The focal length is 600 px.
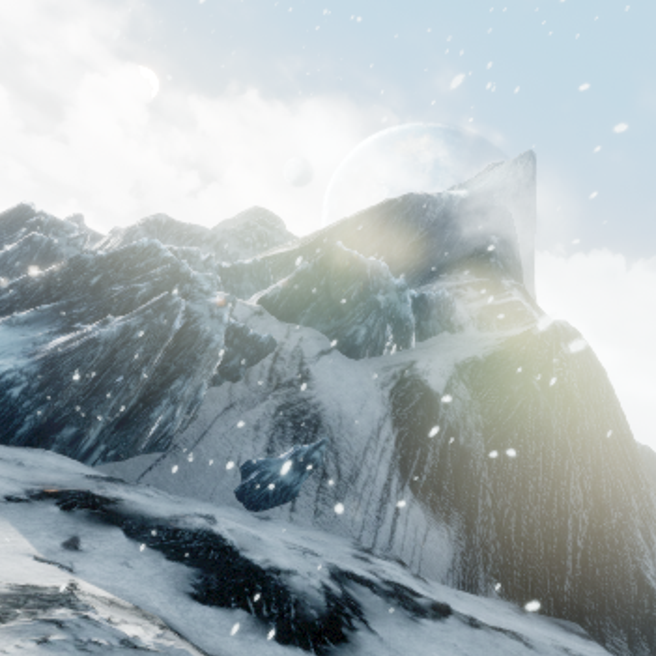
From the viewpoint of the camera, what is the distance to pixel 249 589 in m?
7.73

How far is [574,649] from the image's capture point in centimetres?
1287

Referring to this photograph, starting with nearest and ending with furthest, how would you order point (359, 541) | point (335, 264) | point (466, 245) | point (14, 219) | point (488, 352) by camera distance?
point (359, 541)
point (488, 352)
point (335, 264)
point (14, 219)
point (466, 245)

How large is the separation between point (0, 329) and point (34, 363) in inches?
71.9

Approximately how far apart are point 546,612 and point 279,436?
841 cm

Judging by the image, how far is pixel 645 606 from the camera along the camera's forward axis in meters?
16.2

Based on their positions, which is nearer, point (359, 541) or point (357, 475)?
point (359, 541)

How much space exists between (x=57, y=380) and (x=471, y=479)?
11.1 meters

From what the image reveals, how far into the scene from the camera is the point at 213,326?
18064 millimetres

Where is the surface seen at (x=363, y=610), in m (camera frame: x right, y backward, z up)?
(0.59, -9.03, -4.01)

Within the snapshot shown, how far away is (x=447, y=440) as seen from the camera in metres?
18.7

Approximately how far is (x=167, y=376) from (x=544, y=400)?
40.7 ft

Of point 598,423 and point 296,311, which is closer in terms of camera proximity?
point 598,423

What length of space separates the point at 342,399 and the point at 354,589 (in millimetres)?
9359

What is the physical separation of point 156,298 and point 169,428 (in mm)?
3696

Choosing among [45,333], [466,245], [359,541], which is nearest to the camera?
[359,541]

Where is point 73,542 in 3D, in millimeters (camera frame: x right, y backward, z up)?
(-2800, -7755, -2413)

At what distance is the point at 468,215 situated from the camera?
4478cm

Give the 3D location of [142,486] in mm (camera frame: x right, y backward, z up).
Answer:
(-2976, -11095, -2615)

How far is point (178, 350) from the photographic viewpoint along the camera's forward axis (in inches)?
661

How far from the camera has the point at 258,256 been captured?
42.6 meters

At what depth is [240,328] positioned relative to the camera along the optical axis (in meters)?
20.2

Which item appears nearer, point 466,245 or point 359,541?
point 359,541
